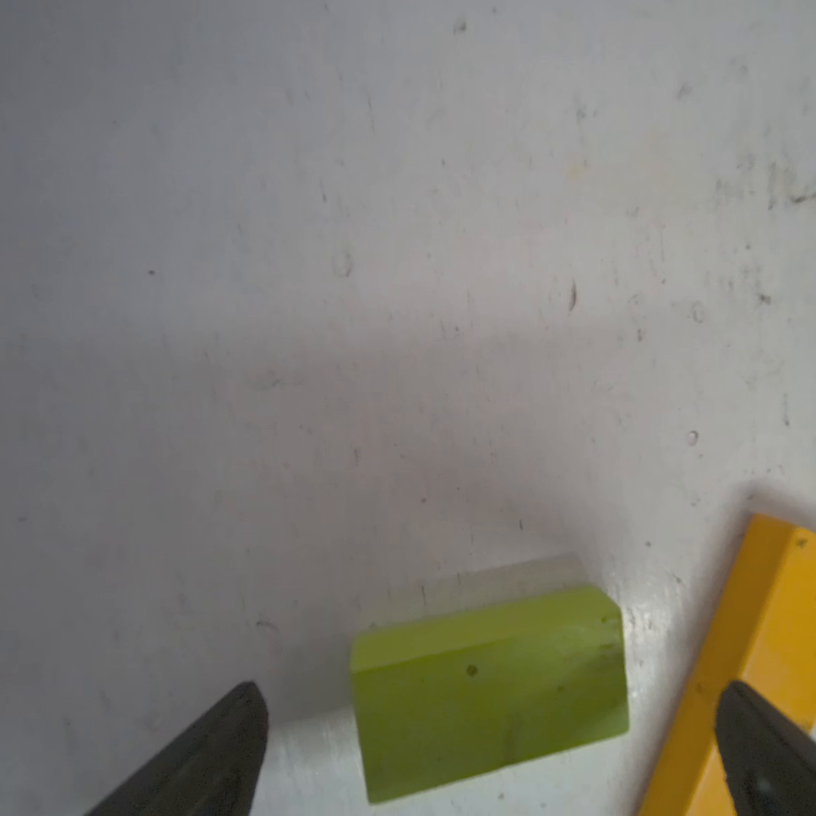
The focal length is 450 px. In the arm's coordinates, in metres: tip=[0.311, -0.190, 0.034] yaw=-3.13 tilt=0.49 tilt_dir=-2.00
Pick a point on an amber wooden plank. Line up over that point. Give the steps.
Amber wooden plank: at (783, 634)
Spot straight below the gripper: (465, 685)
Offset right in the image ≈ 0.082 m
Offset up in the image ≈ 0.002 m
Image right, in the arm's axes = (cos(yaw), sin(yaw)) = (cos(-3.13), sin(-3.13)) = (-1.000, -0.012)
Image up, in the arm's axes = (-sin(yaw), cos(yaw)) = (0.012, -1.000)
Move = offset right · image right + offset up · image up = 0.082 · (-1.000, -0.012) + 0.002 · (0.012, -1.000) = (-0.082, -0.003) m
Goal = tip + move = (0.311, -0.190) + (-0.082, -0.003) = (0.229, -0.193) m
Length of the move = √((-0.082)² + (-0.003)²) = 0.082 m
Lined up before moving (within 0.02 m)? 0.082 ≥ 0.02, so no
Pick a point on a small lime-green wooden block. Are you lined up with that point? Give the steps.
Small lime-green wooden block: at (485, 678)
Spot straight below the gripper: (465, 685)
Offset right in the image ≈ 0.004 m
Offset up in the image ≈ 0.001 m
Image right, in the arm's axes = (cos(yaw), sin(yaw)) = (cos(-3.13), sin(-3.13)) = (-1.000, -0.012)
Image up, in the arm's axes = (-sin(yaw), cos(yaw)) = (0.012, -1.000)
Move = offset right · image right + offset up · image up = 0.004 · (-1.000, -0.012) + 0.001 · (0.012, -1.000) = (-0.004, -0.001) m
Goal = tip + move = (0.311, -0.190) + (-0.004, -0.001) = (0.307, -0.191) m
Length of the move = √((-0.004)² + (-0.001)²) = 0.004 m
Lined up (within 0.02 m)? 0.004 < 0.02, so yes
